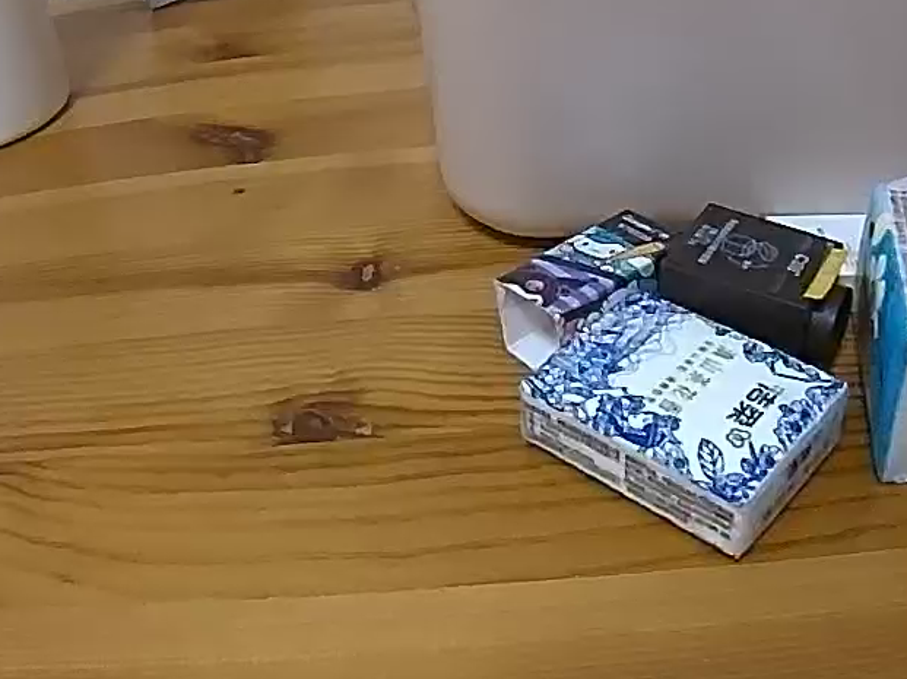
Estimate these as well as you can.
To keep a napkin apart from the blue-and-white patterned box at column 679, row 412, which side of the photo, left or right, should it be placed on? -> Left
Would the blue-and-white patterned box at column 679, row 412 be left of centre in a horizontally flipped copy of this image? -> Yes
